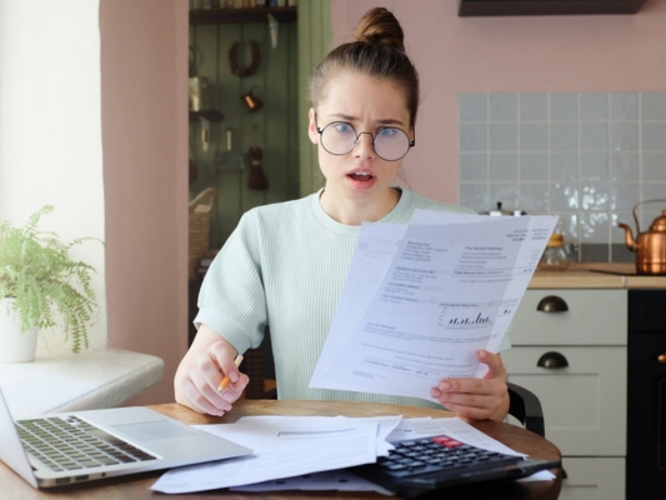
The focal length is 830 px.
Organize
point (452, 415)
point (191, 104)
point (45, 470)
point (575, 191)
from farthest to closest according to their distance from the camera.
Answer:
point (191, 104) > point (575, 191) > point (452, 415) > point (45, 470)

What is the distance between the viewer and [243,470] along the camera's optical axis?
824mm

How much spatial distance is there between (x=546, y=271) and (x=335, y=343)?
2063mm

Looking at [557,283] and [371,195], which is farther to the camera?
[557,283]

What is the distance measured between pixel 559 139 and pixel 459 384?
2388 millimetres

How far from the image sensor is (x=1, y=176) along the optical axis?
1.92 meters

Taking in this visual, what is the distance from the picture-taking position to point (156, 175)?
2285 mm

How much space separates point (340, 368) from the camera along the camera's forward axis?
980mm

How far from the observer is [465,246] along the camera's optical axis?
0.88 metres

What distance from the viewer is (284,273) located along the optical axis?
4.90 ft

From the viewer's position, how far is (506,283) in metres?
0.95

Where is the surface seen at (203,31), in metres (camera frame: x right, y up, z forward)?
(-0.77, 1.29, 4.91)

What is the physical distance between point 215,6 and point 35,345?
3.27 meters

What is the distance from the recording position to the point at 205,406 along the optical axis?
111 centimetres

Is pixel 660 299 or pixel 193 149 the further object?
pixel 193 149

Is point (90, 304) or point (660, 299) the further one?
point (660, 299)

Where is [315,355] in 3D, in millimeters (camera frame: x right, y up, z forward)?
(-31, -188, 1473)

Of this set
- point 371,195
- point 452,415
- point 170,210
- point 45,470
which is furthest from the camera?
point 170,210

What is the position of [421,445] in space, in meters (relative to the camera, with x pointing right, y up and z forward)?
(0.09, -0.20, 0.86)

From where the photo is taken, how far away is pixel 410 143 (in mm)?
1362

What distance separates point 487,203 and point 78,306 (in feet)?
6.34

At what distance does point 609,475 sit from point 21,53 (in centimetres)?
212

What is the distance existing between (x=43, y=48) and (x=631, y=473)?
213cm
